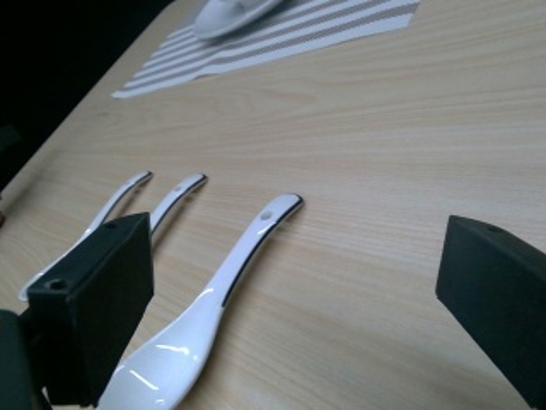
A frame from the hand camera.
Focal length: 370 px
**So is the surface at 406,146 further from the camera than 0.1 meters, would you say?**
yes

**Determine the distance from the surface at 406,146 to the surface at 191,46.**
approximately 39.0 centimeters

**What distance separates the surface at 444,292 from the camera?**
approximately 9.6 centimeters

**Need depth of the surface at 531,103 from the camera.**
approximately 15.7 centimeters

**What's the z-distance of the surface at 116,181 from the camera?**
approximately 35.3 centimeters

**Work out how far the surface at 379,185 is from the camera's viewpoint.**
approximately 17.5 centimeters

